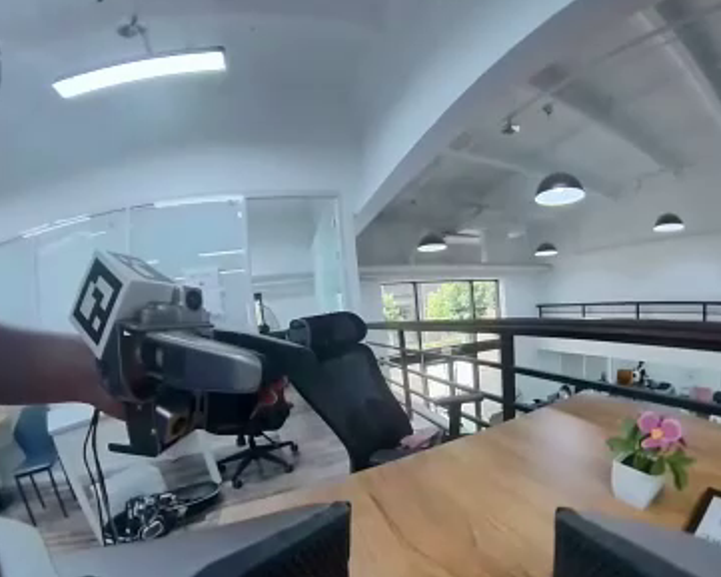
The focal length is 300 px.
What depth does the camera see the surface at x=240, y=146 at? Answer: ~3.01 m.
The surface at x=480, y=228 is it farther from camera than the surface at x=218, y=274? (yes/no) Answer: Yes.
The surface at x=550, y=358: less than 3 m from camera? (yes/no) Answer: No.
